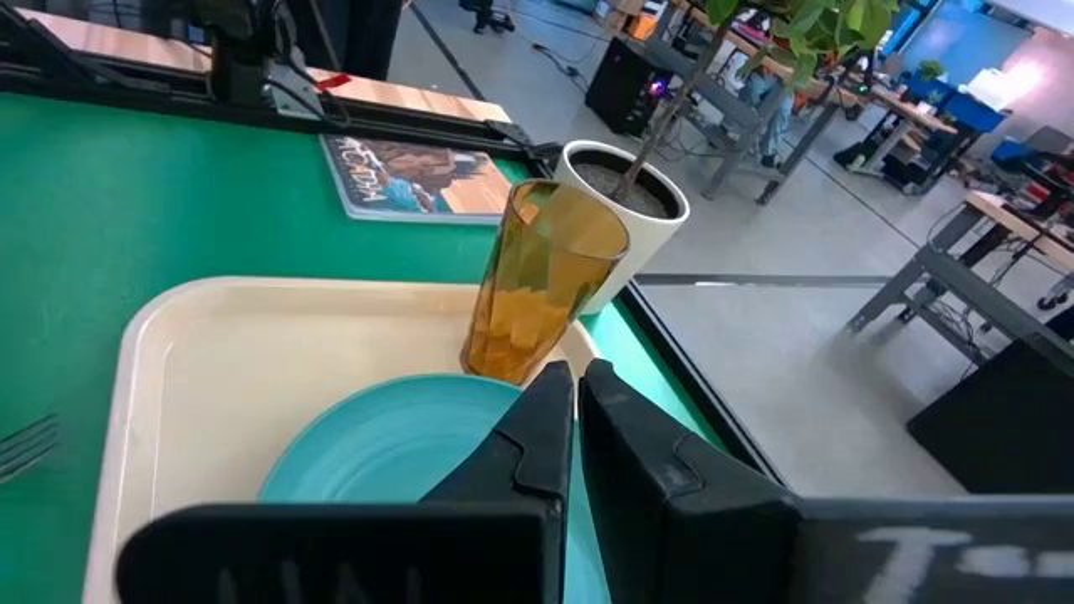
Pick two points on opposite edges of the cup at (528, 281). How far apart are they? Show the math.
Physical span: about 7.1 cm
Opposite edges: (488, 269), (587, 300)
Span in pixels = sqrt((587 - 488)^2 + (300 - 269)^2) = 104 px
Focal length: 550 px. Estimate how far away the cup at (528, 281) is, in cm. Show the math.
Depth = focal length * physical span / span in pixels = 550 * 7.1 / 104 = 37.5 cm
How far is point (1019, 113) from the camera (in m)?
4.51
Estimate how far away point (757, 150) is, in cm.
337.8
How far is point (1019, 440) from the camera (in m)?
1.86
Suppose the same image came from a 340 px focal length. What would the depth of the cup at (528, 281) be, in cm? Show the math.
Depth = focal length * physical span / span in pixels = 340 * 7.1 / 104 = 23.2 cm
